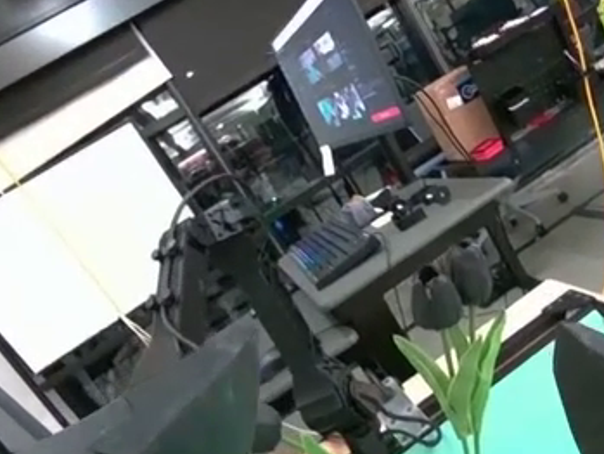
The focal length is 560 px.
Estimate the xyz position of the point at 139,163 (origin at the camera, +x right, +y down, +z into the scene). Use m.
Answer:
(-0.878, -0.342, 3.222)

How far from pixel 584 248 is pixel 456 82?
3.750 ft

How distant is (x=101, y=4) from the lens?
3.329 meters

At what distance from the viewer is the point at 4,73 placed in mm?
3315

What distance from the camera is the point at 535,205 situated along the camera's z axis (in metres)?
3.530

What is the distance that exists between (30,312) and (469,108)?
2489 mm

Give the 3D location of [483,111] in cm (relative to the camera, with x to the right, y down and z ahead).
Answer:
(79.5, -50.2, 240.1)

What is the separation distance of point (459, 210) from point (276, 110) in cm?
251.0

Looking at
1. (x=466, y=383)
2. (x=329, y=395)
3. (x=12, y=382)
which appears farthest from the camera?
(x=12, y=382)

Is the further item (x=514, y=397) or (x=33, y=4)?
(x=33, y=4)

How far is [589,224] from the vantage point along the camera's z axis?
9.881 feet

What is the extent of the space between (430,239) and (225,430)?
104.1 centimetres

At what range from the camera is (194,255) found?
0.615m

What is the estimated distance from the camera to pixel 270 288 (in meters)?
0.682

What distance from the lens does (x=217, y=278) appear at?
68.0cm

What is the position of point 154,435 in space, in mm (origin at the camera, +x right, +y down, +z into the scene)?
(-17, 24, 65)

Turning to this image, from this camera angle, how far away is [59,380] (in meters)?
3.364

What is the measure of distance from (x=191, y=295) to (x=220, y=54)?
3.074 metres

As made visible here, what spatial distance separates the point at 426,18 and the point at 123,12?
5.829ft

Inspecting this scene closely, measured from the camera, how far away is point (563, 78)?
233.9 centimetres

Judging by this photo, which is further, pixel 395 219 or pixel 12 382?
pixel 12 382

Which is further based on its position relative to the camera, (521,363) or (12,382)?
(12,382)

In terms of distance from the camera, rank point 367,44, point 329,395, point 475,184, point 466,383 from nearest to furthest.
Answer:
1. point 466,383
2. point 329,395
3. point 367,44
4. point 475,184
